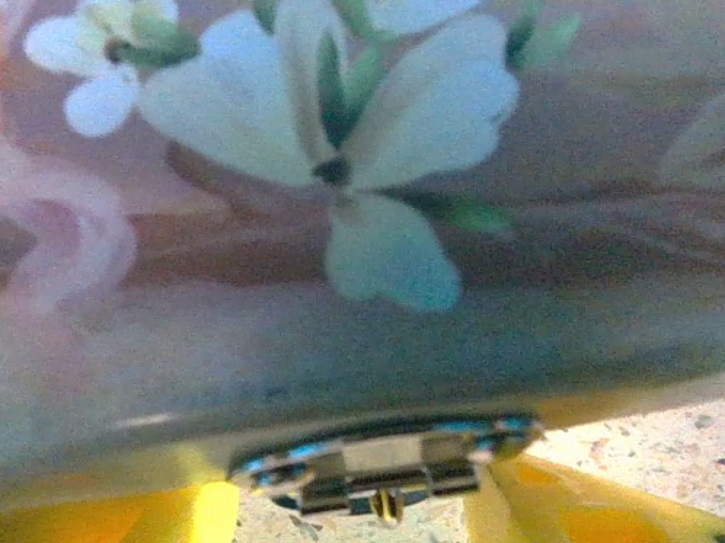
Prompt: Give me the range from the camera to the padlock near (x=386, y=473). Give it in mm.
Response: 63

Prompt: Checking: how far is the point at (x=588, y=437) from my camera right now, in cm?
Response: 11.6

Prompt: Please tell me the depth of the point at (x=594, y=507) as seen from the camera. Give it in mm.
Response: 71

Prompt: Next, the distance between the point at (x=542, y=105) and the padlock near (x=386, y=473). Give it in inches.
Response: 1.7

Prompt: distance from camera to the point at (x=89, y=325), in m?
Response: 0.047

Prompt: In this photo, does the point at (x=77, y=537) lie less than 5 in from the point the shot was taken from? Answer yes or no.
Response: yes

